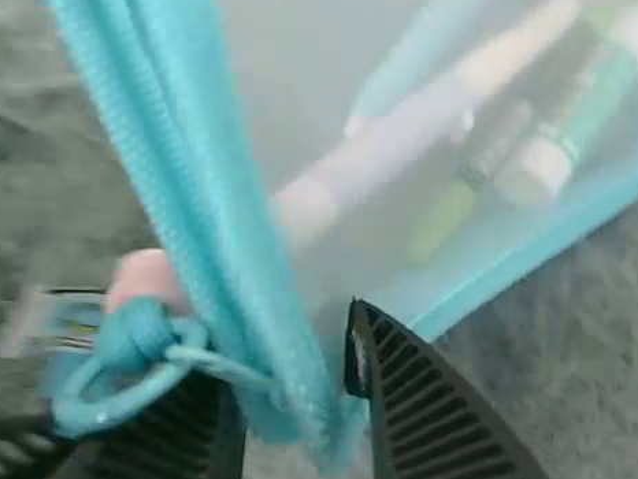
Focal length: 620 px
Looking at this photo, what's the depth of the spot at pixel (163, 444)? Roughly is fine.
92 mm.
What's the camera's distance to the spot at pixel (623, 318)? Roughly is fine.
216 mm.
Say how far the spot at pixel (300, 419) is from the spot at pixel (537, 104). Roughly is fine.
133 mm.
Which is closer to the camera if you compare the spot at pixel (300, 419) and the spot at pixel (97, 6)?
The spot at pixel (97, 6).
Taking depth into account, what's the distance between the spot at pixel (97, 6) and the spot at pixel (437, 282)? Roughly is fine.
130 mm.
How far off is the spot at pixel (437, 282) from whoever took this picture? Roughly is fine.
187 mm.
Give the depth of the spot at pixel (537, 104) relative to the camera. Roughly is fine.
195 mm.
